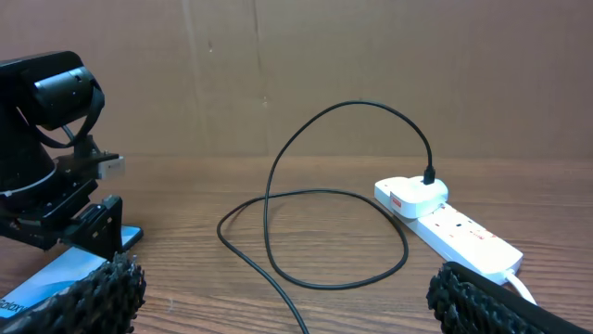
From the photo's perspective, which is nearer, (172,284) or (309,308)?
(309,308)

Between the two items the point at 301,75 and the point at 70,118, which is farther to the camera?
the point at 301,75

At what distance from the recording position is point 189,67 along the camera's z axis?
613 mm

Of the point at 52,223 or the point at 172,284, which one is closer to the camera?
the point at 52,223

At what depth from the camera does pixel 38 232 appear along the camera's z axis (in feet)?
0.980

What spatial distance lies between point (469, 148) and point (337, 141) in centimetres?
25.5

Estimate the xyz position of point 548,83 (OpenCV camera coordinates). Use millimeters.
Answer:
(439, -143, 512)

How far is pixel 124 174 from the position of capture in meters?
0.616

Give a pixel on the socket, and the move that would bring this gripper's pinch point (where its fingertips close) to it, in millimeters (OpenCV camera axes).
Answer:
(462,234), offset (195, 44, 250)

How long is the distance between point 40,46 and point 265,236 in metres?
0.673

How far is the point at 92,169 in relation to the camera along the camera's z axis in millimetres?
353

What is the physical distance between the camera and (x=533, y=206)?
424mm

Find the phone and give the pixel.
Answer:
(56, 276)

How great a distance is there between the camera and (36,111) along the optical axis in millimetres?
276

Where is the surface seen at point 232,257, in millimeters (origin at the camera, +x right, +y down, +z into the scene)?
(-77, 114, 373)

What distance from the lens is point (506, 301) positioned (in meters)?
0.068

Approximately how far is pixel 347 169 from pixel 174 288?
0.357 metres

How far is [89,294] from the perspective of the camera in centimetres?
7.1

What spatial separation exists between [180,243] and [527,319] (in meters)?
0.405
